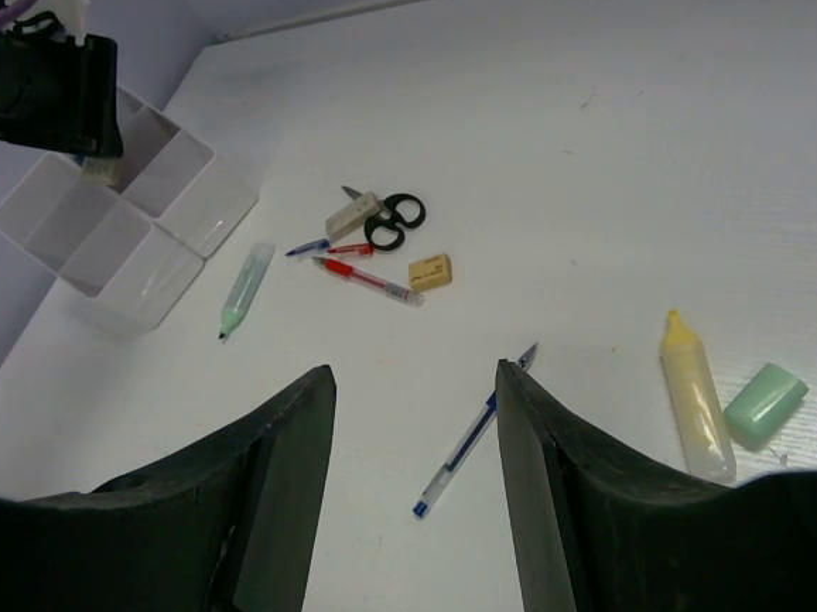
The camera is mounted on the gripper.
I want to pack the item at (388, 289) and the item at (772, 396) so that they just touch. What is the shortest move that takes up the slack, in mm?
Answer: 227 mm
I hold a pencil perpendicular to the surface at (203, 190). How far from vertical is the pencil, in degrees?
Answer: 89°
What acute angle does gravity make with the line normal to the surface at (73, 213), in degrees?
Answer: 78°
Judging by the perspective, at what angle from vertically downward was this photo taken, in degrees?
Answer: 40°
